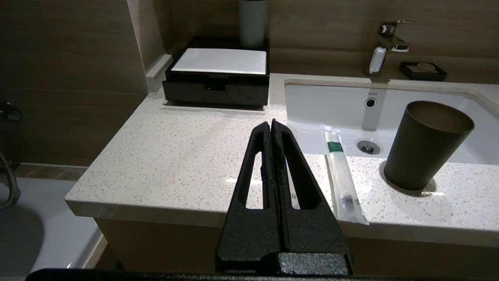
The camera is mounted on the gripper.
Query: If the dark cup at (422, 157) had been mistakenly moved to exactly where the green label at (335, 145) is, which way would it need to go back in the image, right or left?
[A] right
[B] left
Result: A
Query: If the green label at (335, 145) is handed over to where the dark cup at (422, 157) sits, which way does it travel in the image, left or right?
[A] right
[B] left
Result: A
